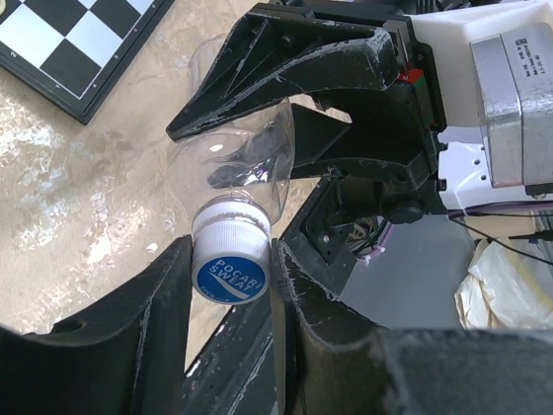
Q1. Taking the bottle near 228,173 as reference, does the chessboard near 85,0 lie to the right or left of it in the picture?
A1. left

Q2. Which way along the image's horizontal axis does the white cap near 232,247 need to go to meet the chessboard near 85,0? Reply with left or right.
A2. left

Q3. Compared to the white cap near 232,247, is the bottle near 228,173 down or up on screen?
A3. up

